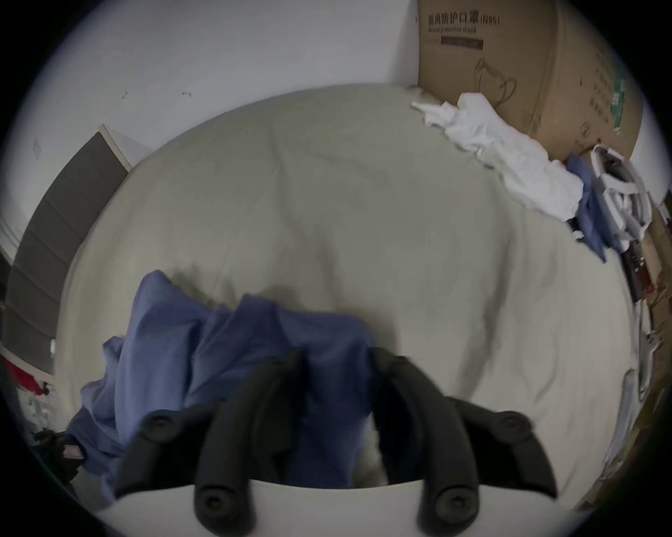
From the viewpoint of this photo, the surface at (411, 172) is 19.6 cm away.
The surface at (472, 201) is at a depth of 16.8 cm.
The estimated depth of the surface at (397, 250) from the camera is 14.8 cm.
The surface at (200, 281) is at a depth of 15.5 cm.
